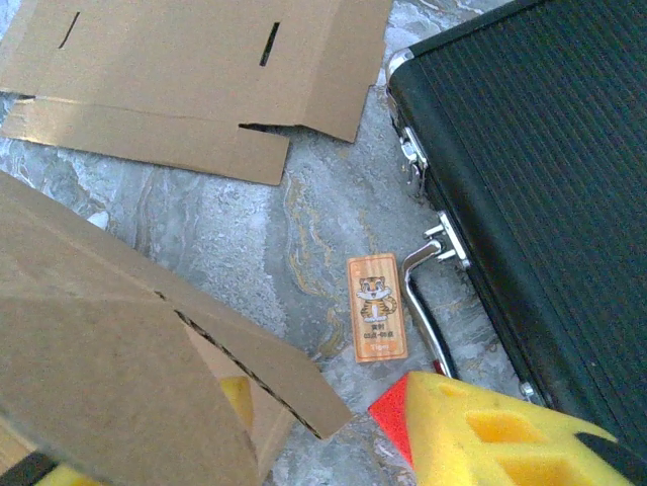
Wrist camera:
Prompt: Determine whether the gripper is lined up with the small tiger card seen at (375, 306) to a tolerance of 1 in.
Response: Nope

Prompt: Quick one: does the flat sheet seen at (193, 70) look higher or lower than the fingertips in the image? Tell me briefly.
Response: The flat sheet seen at (193, 70) is higher in the image.

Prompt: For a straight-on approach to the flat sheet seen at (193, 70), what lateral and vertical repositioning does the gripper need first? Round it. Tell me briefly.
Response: Approximately 4 in left and 2 in up.

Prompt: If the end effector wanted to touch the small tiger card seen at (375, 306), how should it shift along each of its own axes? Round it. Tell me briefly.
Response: Shift 1 in right, 2 in down and 5 in forward.

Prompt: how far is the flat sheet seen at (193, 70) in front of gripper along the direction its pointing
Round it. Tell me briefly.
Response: Approximately 10 in.

